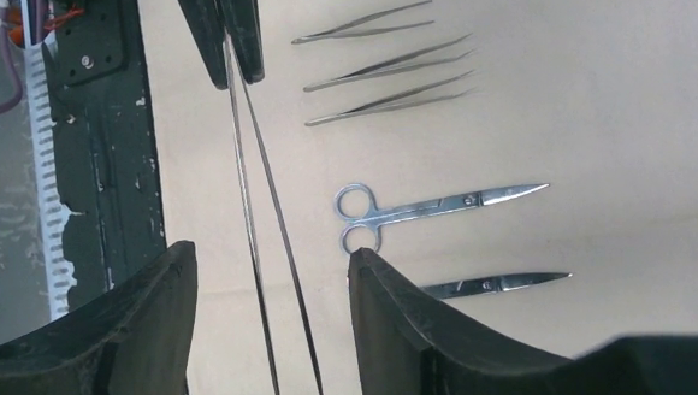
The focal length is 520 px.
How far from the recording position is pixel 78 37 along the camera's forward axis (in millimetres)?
434

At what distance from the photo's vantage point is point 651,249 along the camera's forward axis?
0.321m

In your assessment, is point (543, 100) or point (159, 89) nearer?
point (543, 100)

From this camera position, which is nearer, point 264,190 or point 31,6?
point 264,190

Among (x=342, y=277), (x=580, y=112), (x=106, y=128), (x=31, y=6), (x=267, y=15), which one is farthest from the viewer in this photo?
(x=31, y=6)

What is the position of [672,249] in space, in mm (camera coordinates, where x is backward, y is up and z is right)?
(-318, -30, 181)

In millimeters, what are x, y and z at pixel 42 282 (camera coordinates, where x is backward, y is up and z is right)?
(-429, -75, -270)

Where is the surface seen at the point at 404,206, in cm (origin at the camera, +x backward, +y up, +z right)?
(-35.7, -0.6, 3.6)

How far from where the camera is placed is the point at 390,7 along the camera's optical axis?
372 mm

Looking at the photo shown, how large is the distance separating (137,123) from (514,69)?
0.291 m

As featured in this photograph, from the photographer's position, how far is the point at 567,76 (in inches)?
13.38

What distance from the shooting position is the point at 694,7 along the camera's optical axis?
1.071ft

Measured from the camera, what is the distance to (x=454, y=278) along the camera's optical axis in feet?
1.135

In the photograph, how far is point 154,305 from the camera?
9.4cm

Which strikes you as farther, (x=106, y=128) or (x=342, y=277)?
(x=106, y=128)

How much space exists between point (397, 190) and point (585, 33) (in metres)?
0.150

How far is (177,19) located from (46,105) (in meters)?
0.152

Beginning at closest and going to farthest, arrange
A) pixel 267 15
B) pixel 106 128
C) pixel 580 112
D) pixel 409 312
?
pixel 409 312
pixel 580 112
pixel 267 15
pixel 106 128

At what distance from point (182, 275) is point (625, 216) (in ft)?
0.939

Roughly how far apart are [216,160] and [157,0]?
15.3 centimetres

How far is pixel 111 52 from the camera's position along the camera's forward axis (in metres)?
0.424

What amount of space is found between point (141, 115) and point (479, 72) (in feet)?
0.875

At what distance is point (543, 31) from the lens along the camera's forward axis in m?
0.346
